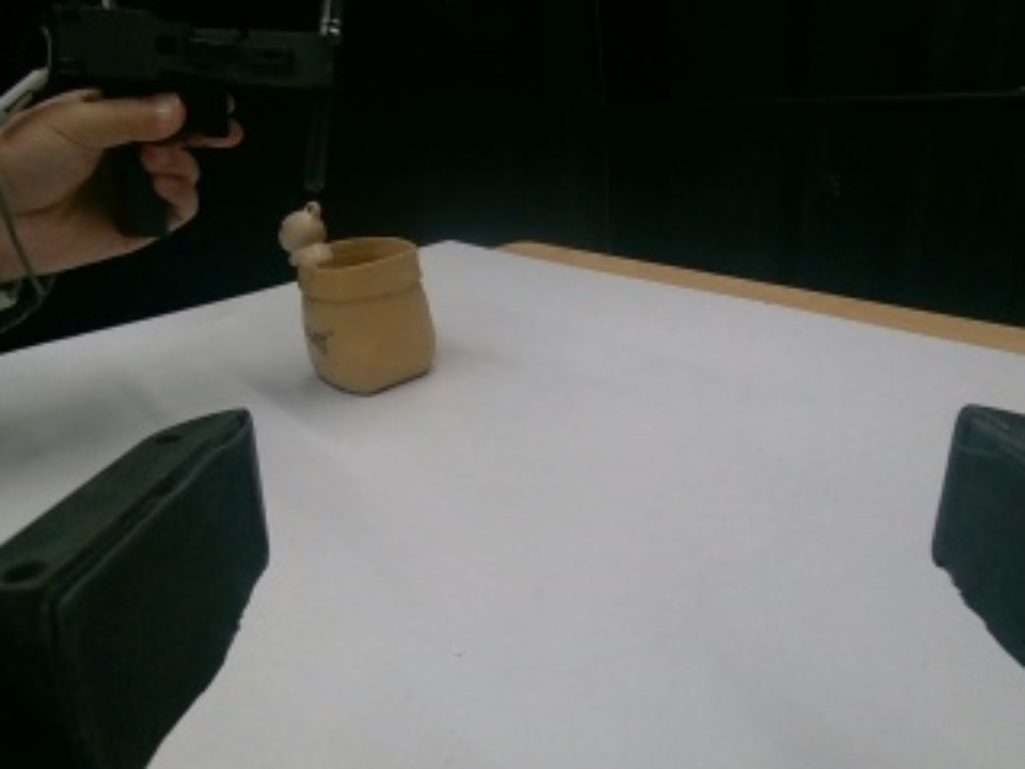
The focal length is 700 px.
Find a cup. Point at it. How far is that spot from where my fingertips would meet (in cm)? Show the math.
Where the fingertips would meet: pixel (588, 424), depth ≈ 11.2 cm
Cup: pixel (366, 312), depth ≈ 38.9 cm
Ahead = object depth - fingertip depth = 38.9 - 11.2 = 27.7 cm
Right of the fingertips ≈ -10.2 cm
Down from the fingertips ≈ -4.6 cm
Total distance = √(ahead² + right² + down²) = √(27.7² + (-10.2)² + (-4.6)²) = 29.9 cm
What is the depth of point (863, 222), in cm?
156.1
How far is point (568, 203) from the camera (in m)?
1.265
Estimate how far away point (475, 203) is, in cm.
109.8
